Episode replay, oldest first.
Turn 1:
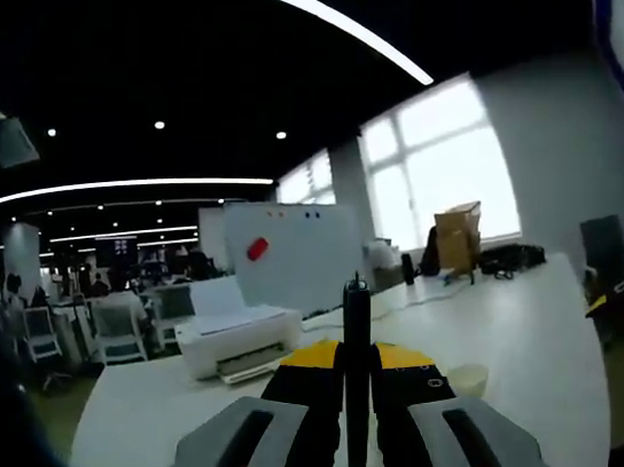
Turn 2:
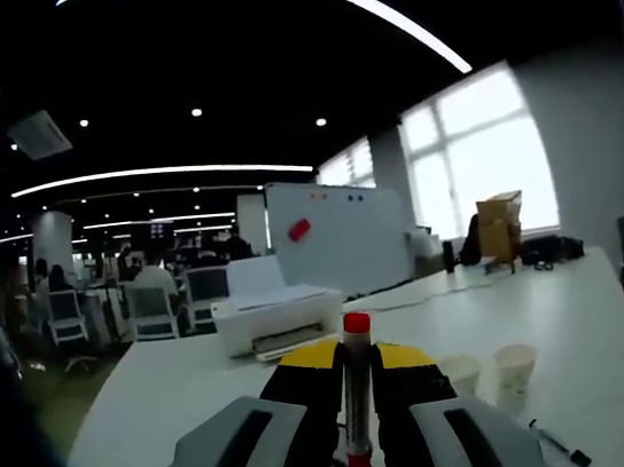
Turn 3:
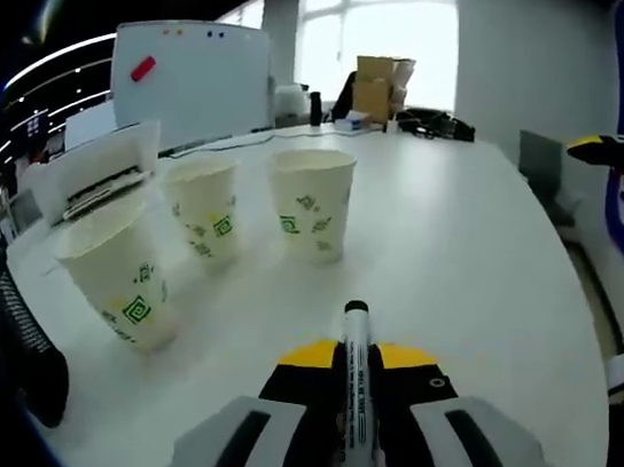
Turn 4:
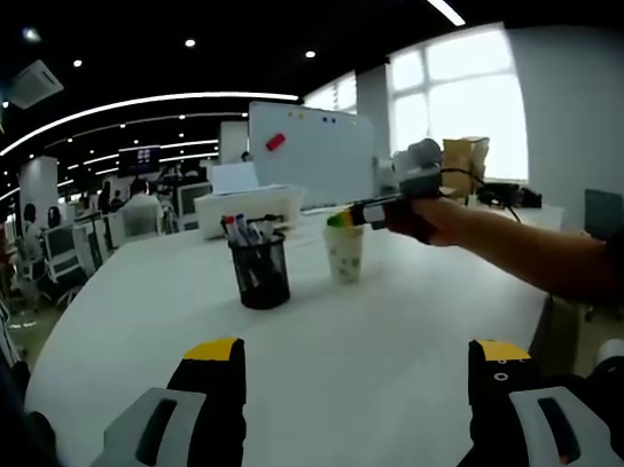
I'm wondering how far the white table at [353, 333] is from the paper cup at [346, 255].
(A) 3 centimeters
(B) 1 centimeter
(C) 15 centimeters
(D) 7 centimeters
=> (C) 15 centimeters
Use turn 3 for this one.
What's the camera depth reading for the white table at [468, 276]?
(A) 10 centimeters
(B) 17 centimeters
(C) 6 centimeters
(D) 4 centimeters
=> (B) 17 centimeters
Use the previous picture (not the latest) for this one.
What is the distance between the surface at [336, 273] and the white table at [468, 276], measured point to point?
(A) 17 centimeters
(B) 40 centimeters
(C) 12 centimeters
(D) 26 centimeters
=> (C) 12 centimeters
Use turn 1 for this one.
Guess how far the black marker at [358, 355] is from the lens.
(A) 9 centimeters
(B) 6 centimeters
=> (A) 9 centimeters
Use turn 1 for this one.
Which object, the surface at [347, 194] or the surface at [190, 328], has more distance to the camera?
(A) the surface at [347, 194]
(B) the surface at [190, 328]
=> (A) the surface at [347, 194]
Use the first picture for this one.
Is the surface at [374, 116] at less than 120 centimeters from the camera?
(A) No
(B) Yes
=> (A) No
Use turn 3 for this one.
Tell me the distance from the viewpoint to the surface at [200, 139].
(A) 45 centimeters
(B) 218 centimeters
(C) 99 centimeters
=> (C) 99 centimeters
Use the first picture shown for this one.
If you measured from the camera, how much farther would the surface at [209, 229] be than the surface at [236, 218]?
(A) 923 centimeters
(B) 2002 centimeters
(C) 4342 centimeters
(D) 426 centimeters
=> (D) 426 centimeters
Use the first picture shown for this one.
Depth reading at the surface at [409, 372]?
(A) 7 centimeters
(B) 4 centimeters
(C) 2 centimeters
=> (A) 7 centimeters
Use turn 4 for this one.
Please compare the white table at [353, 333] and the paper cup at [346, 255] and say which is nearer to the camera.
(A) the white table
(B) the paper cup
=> (A) the white table
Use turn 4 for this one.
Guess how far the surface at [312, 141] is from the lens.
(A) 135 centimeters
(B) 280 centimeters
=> (A) 135 centimeters
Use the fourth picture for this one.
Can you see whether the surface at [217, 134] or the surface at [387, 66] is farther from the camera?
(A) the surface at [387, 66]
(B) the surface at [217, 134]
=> (B) the surface at [217, 134]
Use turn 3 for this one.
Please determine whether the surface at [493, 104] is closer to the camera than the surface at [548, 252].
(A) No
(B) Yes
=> (A) No
